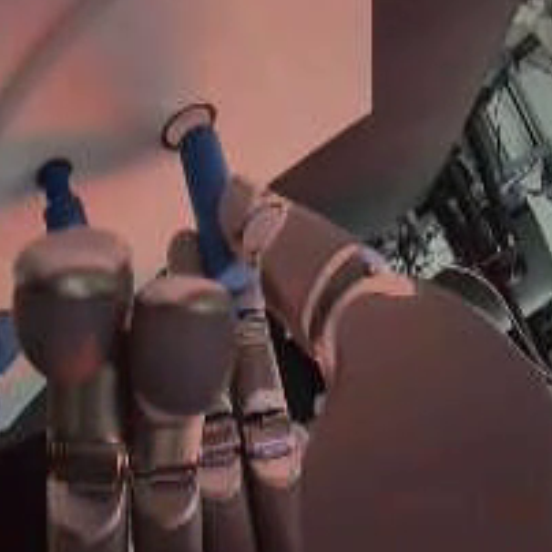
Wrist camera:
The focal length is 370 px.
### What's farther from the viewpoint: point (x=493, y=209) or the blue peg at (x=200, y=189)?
point (x=493, y=209)

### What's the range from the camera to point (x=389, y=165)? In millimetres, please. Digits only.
353

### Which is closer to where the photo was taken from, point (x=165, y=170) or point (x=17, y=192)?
point (x=17, y=192)

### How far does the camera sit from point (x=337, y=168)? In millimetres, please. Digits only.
286

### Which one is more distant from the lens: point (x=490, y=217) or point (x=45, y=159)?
point (x=490, y=217)

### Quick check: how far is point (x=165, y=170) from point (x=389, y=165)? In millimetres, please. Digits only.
256

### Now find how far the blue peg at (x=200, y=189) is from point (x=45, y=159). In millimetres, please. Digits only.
53

